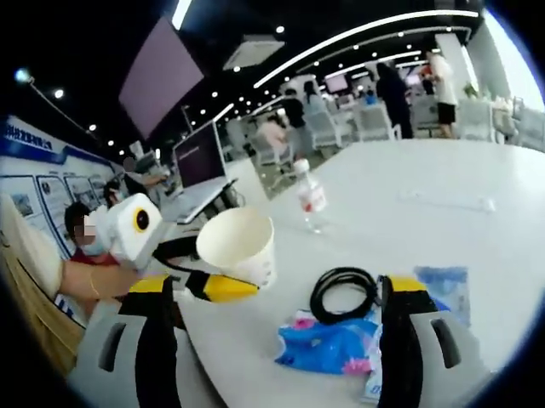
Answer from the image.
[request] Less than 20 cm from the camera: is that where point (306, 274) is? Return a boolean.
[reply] false
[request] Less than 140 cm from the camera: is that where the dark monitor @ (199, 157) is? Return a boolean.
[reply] true
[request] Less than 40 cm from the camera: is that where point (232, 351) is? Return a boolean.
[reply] true
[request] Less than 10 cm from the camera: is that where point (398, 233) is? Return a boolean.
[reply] false
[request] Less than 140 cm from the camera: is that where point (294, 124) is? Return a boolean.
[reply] false
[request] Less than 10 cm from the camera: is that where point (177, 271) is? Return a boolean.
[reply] false
